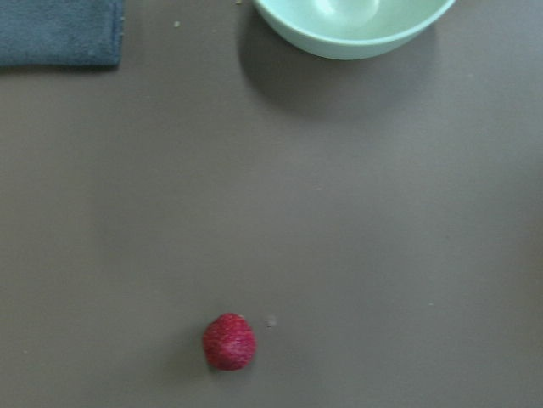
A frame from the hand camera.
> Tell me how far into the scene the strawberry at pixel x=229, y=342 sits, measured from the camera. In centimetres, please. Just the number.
21.8
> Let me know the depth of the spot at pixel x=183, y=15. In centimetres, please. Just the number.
27.4
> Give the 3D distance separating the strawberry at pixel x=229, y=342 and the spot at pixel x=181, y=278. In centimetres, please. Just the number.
5.7
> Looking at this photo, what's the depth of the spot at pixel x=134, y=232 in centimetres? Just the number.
25.7
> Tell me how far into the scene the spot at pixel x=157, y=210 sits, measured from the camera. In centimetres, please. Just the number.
25.8
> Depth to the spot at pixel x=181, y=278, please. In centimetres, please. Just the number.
25.2
